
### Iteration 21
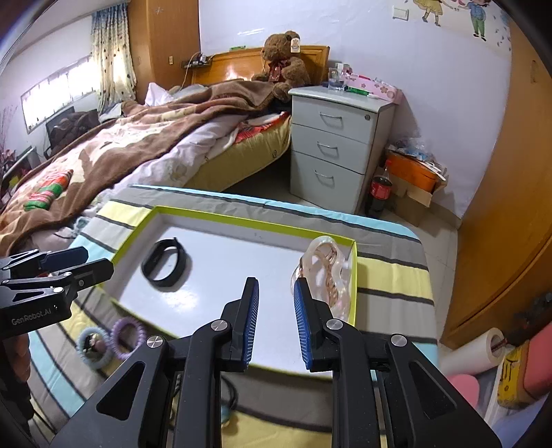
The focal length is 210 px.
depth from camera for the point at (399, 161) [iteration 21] 34.5 inches or so.

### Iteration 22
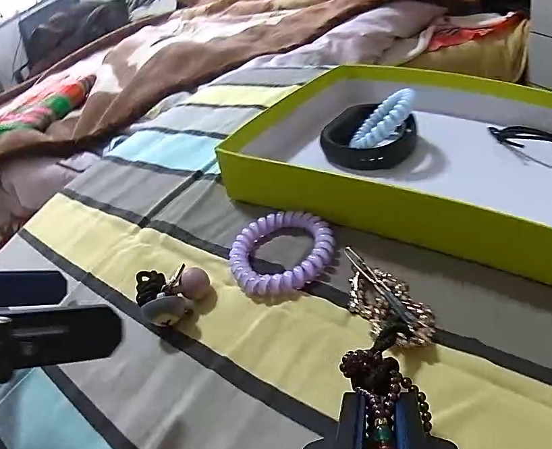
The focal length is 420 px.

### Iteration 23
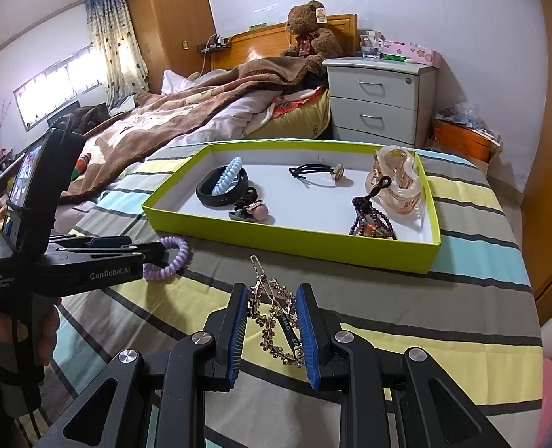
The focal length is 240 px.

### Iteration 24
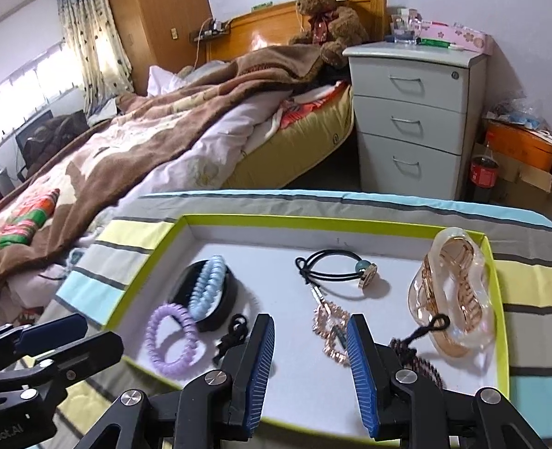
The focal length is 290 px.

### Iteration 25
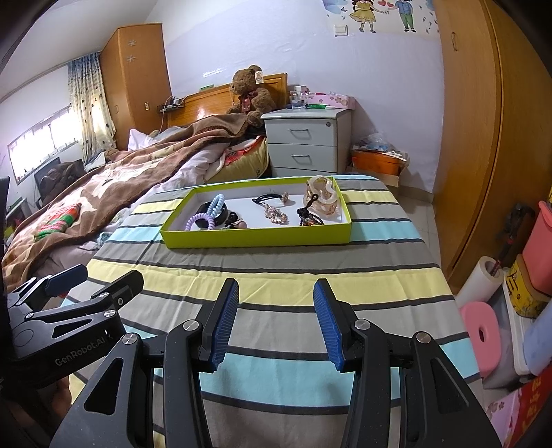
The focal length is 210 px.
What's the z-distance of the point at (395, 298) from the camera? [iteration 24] Estimated at 7.4 inches.
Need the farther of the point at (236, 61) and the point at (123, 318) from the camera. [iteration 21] Farther: the point at (236, 61)
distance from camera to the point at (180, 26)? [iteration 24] About 66.2 inches from the camera.
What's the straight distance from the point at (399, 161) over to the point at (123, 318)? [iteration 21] Roughly 44.9 inches.
